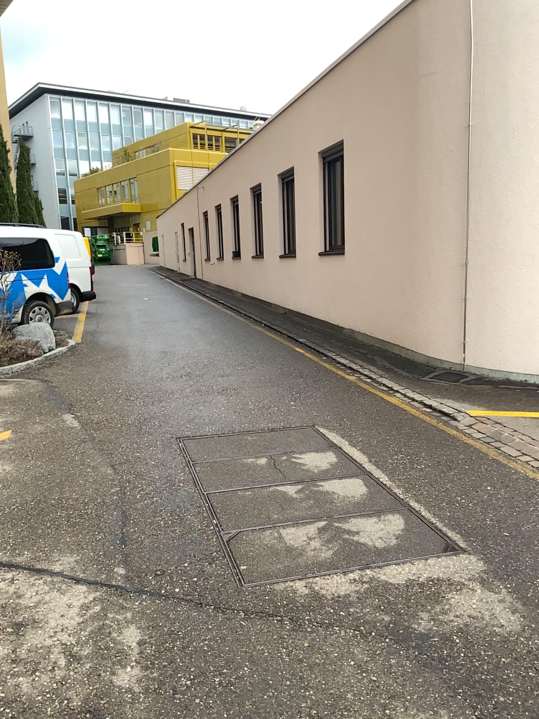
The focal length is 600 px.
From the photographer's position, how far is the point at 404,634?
94.9 inches

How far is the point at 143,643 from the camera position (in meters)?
2.35

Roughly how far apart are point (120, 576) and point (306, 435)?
2.32 meters

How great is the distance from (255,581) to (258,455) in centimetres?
169

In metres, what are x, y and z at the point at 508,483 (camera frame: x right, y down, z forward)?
(1.60, 0.88, 4.00)

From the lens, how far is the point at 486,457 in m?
4.46

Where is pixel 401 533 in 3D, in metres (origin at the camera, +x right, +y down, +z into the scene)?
(0.72, 0.99, 3.26)

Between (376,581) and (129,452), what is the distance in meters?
2.35

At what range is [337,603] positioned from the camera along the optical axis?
261 cm

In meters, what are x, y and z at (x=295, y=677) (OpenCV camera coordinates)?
(0.10, 1.18, 2.18)

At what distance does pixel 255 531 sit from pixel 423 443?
6.38ft

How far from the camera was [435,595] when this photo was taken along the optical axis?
2676 mm

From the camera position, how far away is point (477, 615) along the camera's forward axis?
254 cm

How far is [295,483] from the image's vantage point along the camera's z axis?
395 centimetres

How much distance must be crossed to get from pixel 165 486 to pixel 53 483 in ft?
2.41

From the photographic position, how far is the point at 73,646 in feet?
7.67

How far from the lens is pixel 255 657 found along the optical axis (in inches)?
89.4
